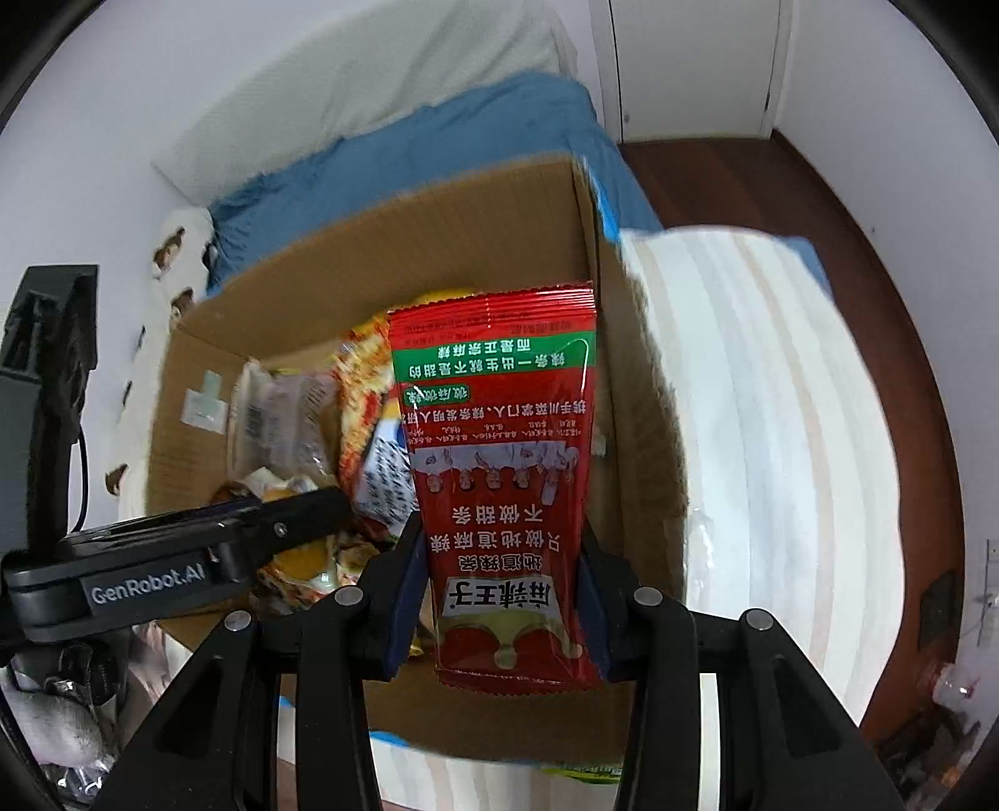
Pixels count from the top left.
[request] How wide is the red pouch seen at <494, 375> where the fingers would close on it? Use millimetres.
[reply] The red pouch seen at <494, 375> is approximately 44 millimetres in width.
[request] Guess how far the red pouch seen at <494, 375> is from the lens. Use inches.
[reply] The z-distance from the camera to the red pouch seen at <494, 375> is 3.5 inches.
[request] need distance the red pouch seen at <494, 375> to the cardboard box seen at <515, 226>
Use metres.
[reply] The segment joining the red pouch seen at <494, 375> and the cardboard box seen at <515, 226> has a length of 0.136 metres.
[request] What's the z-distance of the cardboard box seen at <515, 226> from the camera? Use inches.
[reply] In this image, the depth of the cardboard box seen at <515, 226> is roughly 7.4 inches.
